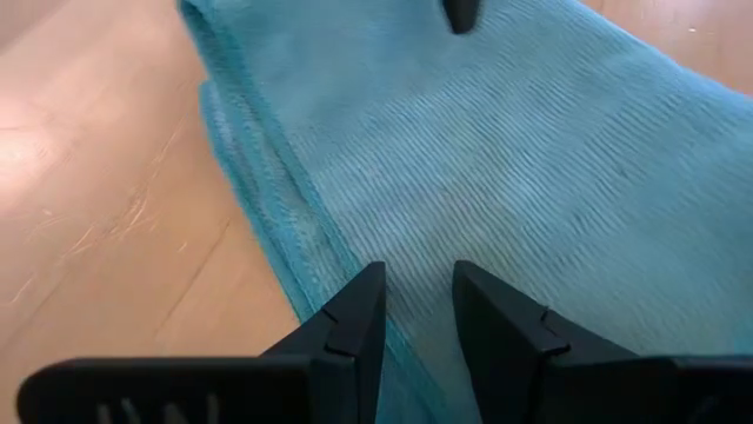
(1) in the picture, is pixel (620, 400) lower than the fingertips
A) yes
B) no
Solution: A
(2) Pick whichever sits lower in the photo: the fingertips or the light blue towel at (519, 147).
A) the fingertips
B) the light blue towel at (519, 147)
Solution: A
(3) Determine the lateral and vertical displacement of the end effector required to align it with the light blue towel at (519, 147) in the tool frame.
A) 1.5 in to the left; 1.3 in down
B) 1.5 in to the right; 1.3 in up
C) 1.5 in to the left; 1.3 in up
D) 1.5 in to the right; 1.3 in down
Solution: B
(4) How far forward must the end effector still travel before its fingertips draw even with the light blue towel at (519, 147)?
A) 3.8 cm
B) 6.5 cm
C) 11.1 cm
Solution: A
